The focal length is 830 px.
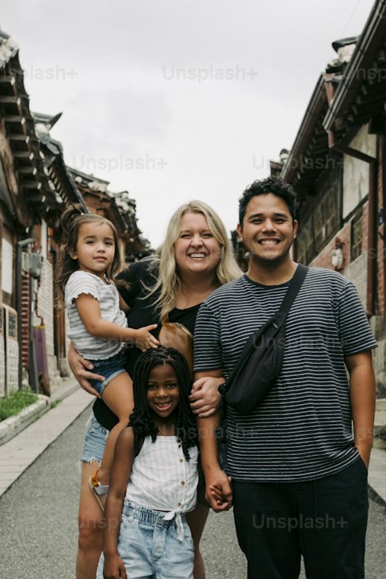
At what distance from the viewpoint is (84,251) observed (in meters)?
3.41

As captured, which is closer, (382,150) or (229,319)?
(229,319)

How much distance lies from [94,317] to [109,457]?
56 centimetres

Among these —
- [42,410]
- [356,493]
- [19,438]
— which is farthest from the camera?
[42,410]

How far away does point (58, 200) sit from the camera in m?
17.6

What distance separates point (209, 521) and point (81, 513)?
3.65 metres

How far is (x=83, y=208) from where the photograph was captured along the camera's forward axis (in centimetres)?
431

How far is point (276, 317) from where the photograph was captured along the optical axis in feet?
10.4

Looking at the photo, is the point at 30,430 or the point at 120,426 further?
the point at 30,430

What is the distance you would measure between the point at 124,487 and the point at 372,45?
7426mm

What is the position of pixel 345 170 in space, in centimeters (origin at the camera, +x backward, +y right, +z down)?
(-1562, 286, -220)

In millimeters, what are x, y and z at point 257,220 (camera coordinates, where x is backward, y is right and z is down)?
(-3215, 250, -260)

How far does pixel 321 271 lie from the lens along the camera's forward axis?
129 inches

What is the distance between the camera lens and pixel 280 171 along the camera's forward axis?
21035 millimetres

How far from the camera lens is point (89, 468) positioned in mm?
3478

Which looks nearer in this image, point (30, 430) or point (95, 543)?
point (95, 543)

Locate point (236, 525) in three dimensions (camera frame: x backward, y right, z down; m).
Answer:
(-3.19, 0.17, 0.93)

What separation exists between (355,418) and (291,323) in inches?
17.5

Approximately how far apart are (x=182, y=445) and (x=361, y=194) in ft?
37.4

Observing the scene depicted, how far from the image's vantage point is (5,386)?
1527cm

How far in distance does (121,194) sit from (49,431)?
75.3 feet

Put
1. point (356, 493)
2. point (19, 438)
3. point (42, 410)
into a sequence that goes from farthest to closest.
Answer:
1. point (42, 410)
2. point (19, 438)
3. point (356, 493)

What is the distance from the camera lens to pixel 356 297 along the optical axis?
3237 mm
